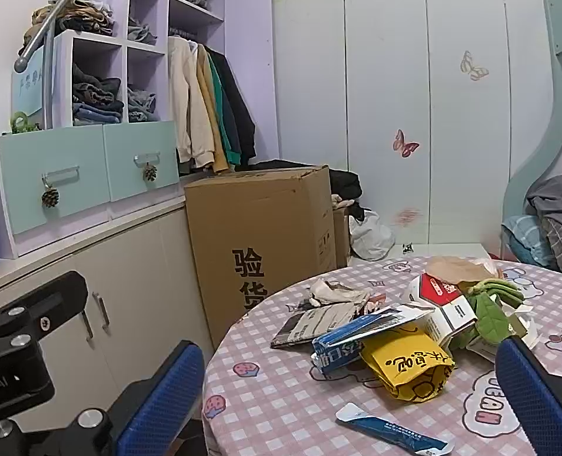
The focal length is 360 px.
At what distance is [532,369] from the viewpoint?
7.5 cm

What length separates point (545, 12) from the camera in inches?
46.70

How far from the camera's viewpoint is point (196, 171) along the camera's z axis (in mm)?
1460

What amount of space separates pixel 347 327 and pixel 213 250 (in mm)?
961

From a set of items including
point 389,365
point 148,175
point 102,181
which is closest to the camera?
point 389,365

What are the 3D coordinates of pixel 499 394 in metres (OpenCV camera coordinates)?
(0.194, 0.156, 0.264)

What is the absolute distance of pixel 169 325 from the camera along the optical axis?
114.8 cm

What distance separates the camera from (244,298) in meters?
1.25

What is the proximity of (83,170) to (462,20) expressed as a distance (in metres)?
1.68

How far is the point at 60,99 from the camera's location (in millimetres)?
847

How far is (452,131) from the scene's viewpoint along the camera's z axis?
4.987 ft

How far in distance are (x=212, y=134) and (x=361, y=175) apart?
74.6cm

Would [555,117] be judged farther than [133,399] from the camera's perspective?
Yes

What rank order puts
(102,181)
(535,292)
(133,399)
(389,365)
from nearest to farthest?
(133,399), (389,365), (535,292), (102,181)

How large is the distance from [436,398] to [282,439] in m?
0.14

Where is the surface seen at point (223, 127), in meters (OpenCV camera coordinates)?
(-0.234, -0.395, 1.393)

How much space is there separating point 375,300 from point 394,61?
4.760 feet

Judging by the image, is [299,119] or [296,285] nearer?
[296,285]

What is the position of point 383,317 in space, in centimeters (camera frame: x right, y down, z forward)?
(9.2, 8.1, 31.2)

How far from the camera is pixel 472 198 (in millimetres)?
1564

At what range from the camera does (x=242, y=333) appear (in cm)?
45.3

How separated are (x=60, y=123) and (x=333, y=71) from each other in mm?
1246

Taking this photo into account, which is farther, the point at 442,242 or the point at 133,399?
the point at 442,242
